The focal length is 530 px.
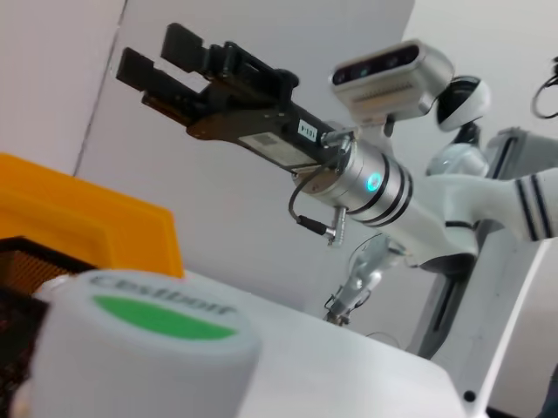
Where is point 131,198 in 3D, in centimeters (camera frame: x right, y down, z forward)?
(-13.4, -1.2, 50.2)

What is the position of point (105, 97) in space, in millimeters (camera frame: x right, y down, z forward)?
(-257, -174, 816)

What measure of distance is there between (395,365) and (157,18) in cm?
59.0

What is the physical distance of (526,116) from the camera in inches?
101.77

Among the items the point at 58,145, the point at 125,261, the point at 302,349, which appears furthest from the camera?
the point at 58,145

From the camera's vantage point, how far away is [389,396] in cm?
55.8

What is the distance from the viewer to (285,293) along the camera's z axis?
82.1 cm

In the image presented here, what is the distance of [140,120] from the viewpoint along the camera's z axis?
0.82 meters

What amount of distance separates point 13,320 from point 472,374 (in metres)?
2.01

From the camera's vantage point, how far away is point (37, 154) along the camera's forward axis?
710 millimetres

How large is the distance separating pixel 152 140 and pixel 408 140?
6.683ft

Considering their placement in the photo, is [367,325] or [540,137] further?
[367,325]

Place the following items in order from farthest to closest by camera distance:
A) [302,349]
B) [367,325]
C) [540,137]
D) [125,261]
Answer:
[367,325] → [540,137] → [302,349] → [125,261]

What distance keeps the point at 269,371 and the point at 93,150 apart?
483 millimetres

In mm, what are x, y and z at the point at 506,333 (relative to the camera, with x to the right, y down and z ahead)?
(855, 449, 1965)

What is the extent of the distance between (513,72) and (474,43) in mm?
229

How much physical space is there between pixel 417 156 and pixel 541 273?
90.3cm

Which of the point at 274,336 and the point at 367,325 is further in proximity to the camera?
the point at 367,325

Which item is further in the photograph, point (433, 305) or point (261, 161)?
point (433, 305)

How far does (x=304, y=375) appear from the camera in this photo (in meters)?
0.54

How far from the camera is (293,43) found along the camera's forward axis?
2.553 ft

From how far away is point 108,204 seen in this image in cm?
49.5

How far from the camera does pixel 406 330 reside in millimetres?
2528
